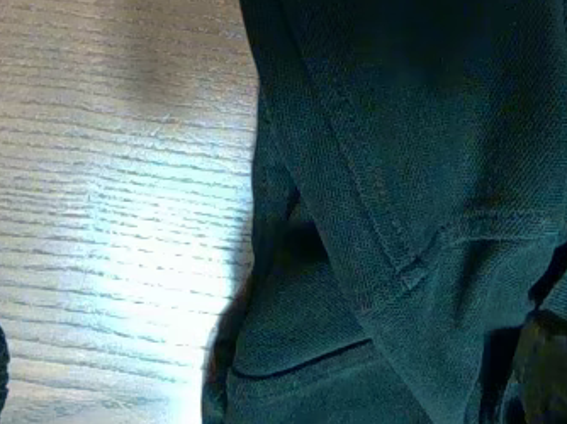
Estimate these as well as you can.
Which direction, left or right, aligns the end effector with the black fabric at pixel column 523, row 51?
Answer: right
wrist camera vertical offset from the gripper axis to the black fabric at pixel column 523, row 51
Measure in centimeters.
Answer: up: 3.1 cm
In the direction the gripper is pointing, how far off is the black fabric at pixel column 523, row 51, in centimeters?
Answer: 7.0 cm
